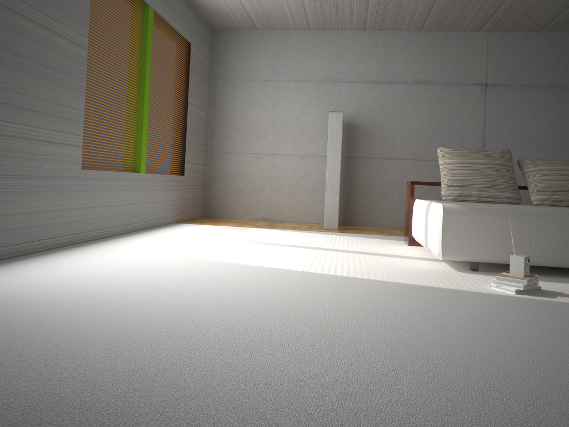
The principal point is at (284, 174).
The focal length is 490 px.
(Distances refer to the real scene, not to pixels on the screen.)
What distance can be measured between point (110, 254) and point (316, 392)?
2824mm

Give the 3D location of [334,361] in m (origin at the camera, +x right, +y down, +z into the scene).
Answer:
(0.18, 0.67, 1.76)

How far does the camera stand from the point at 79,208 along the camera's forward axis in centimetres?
436

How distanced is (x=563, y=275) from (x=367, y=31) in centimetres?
517

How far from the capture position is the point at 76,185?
170 inches

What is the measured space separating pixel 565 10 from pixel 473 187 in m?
3.40

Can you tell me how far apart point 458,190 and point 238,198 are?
400 centimetres

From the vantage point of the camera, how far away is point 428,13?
700 centimetres

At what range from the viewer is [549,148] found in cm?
754

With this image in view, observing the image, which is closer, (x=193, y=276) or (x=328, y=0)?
(x=193, y=276)

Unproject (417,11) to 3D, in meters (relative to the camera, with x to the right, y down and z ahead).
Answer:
(1.89, -2.30, 6.98)

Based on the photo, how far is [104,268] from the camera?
130 inches

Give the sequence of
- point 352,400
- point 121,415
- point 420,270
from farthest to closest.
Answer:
point 420,270 → point 352,400 → point 121,415

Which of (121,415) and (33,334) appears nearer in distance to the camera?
(121,415)

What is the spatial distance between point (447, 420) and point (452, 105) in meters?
6.99

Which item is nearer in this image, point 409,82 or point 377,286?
point 377,286

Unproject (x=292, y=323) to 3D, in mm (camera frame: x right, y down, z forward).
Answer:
(34, 671, 2212)

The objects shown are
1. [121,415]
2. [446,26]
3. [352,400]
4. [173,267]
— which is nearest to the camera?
[121,415]

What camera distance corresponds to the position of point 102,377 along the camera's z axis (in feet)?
5.00

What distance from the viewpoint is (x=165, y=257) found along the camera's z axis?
3886 mm

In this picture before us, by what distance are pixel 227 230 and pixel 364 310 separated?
151 inches

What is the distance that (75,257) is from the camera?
3.67 metres

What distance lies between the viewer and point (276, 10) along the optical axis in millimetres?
7177
